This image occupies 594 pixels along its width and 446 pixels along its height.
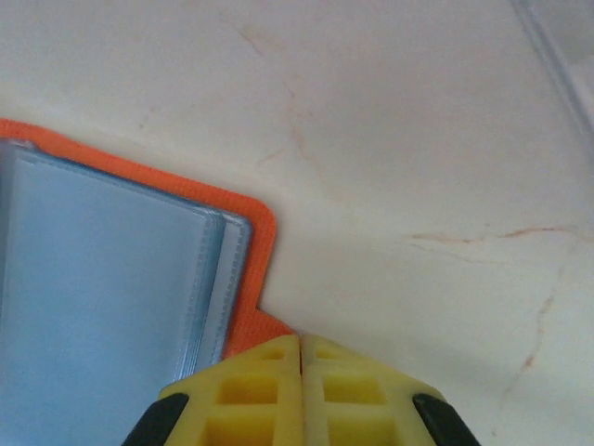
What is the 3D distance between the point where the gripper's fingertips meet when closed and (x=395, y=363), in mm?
27

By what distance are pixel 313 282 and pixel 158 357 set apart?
0.049 m

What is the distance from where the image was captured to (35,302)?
0.347ft

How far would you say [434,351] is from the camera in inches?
3.76

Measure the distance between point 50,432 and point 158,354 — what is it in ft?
0.179

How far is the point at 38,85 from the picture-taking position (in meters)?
0.097

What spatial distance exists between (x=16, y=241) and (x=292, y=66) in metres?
0.091

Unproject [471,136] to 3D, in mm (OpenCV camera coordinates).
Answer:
(40, -20, 82)

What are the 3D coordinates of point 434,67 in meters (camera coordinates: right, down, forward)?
(0.031, -0.035, 0.081)

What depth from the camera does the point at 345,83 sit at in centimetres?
8.4

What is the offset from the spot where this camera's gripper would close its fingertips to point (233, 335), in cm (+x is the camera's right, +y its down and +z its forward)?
(-1.8, -0.3, 0.6)

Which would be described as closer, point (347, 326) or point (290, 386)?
point (290, 386)

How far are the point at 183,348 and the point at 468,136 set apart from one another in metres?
0.091

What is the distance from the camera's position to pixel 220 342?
99 mm

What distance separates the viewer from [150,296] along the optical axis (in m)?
0.098

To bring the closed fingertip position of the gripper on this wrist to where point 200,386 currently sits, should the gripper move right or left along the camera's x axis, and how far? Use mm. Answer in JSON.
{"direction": "left", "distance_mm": 19}

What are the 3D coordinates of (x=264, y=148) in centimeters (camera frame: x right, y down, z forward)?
(-0.8, -1.9, 9.1)

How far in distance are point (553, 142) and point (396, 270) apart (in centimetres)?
4.5

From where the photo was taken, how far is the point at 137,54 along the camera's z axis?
91 millimetres

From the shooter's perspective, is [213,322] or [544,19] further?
[213,322]

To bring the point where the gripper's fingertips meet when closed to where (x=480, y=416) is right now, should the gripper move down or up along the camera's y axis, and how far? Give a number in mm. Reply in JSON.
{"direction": "down", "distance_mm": 19}

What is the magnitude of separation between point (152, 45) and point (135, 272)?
5.8cm

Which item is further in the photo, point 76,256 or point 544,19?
point 76,256

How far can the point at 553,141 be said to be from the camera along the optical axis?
80mm

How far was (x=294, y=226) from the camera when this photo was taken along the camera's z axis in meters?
0.094
